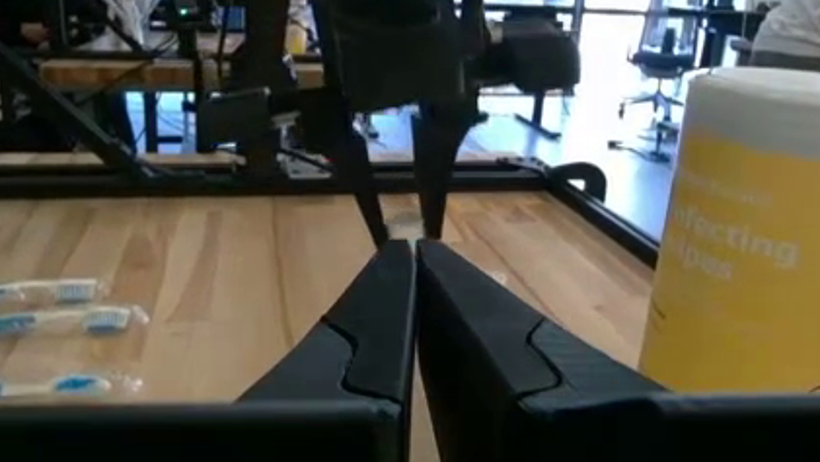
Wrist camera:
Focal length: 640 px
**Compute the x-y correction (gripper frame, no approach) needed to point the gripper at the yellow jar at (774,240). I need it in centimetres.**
It's 18.2 cm right and 8.1 cm down.

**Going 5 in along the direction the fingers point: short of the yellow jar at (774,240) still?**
yes

